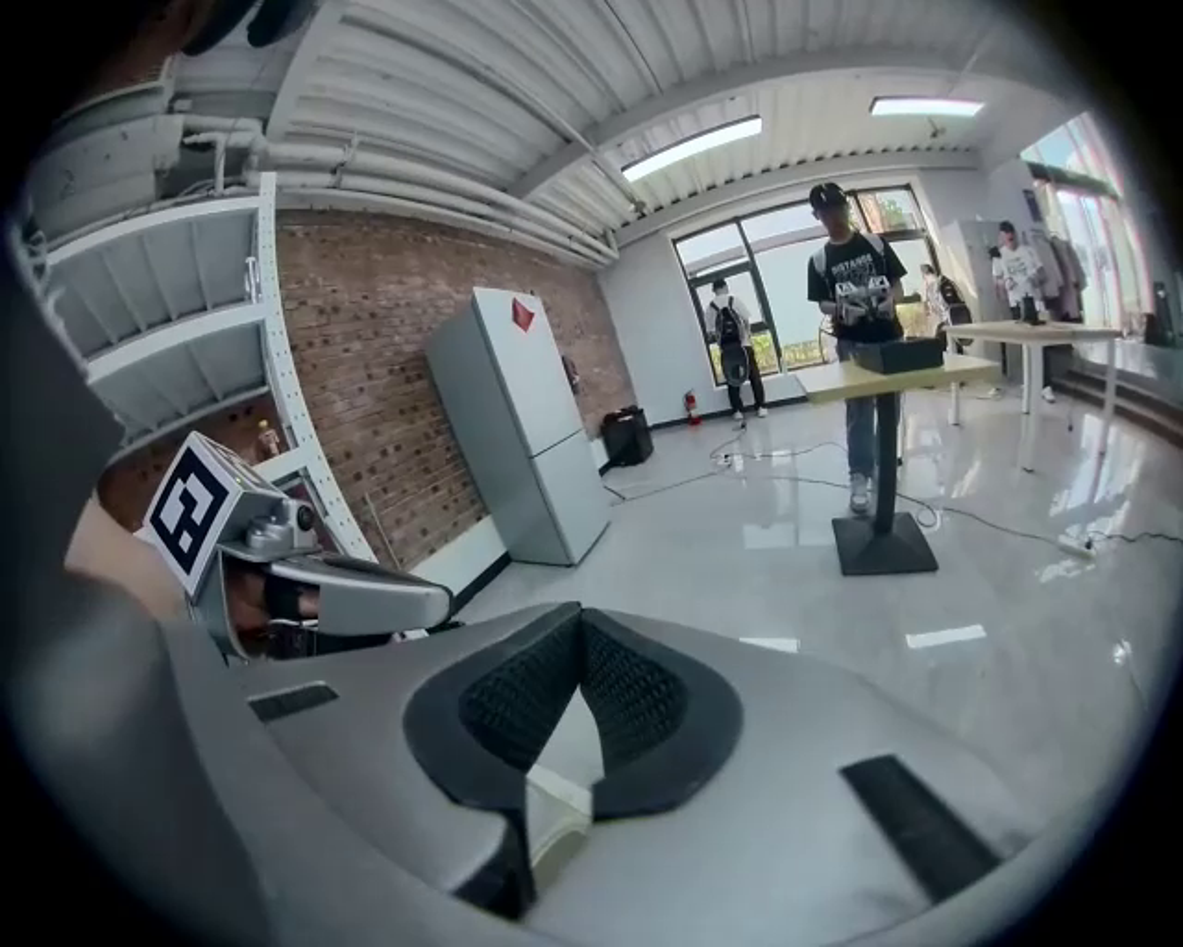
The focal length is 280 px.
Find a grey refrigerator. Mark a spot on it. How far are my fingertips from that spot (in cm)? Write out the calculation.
Where the fingertips would meet: pixel (568, 608), depth ≈ 10.7 cm
Grey refrigerator: pixel (516, 444), depth ≈ 132.1 cm
Ahead = object depth - fingertip depth = 132.1 - 10.7 = 121.4 cm
Right of the fingertips ≈ -32.1 cm
Down from the fingertips ≈ -19.5 cm
Straight-line distance = √(ahead² + right² + down²) = √(121.4² + (-32.1)² + (-19.5)²) = 127.1 cm
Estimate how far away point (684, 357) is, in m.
3.378
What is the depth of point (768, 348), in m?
2.998
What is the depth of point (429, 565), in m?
1.364
